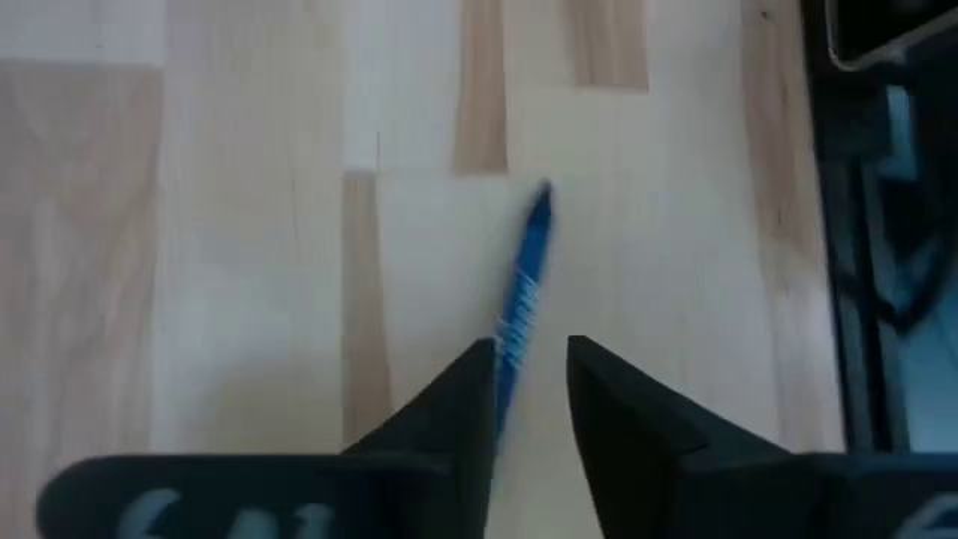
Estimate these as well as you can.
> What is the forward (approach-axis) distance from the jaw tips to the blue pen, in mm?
Approximately 15 mm
